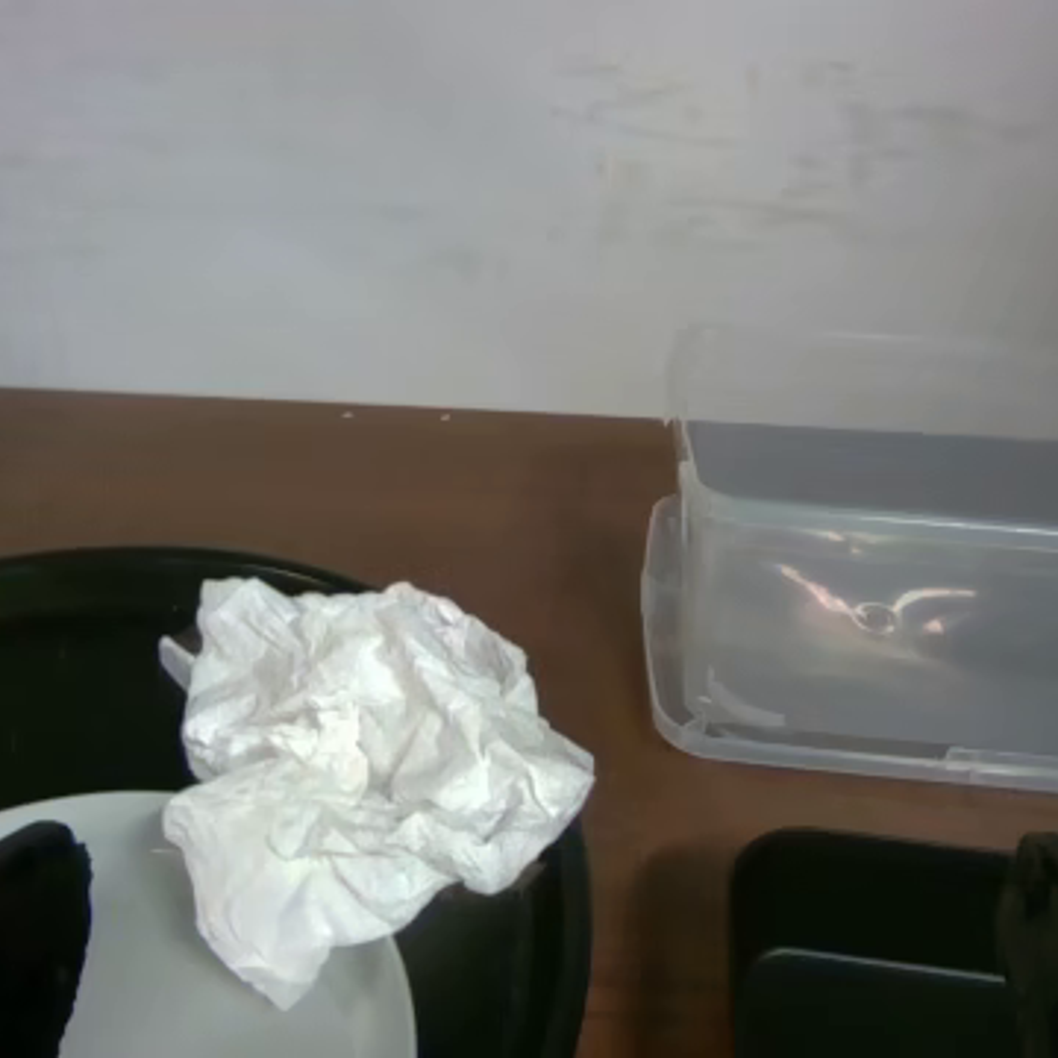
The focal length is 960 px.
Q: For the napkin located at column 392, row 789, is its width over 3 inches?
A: yes
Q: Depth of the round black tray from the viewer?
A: 13.7 inches
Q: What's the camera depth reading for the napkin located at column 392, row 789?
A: 10.7 inches
